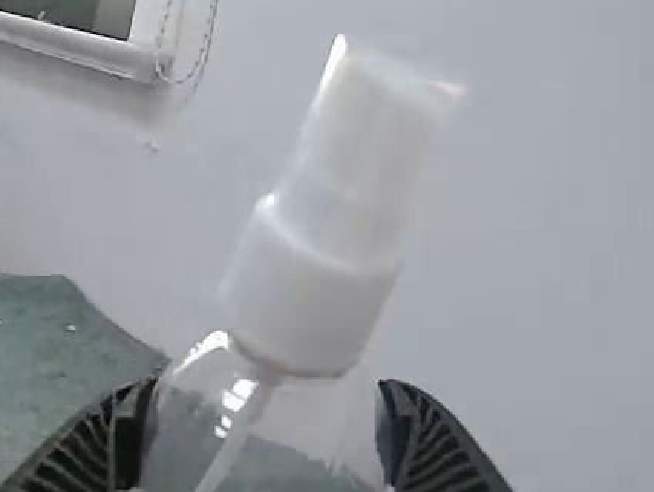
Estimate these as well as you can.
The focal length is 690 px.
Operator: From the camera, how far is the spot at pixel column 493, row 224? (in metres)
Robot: 0.493 m
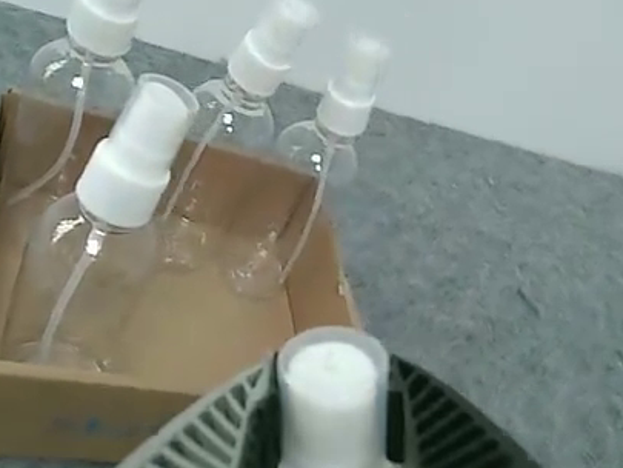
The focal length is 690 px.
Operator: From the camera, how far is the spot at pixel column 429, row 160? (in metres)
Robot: 0.562 m
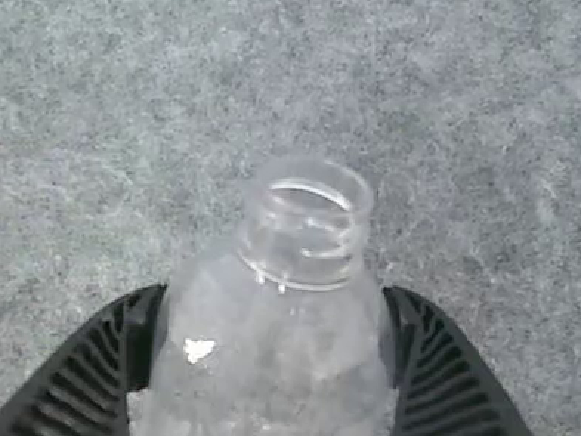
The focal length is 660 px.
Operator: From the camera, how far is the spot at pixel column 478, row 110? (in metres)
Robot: 0.223 m
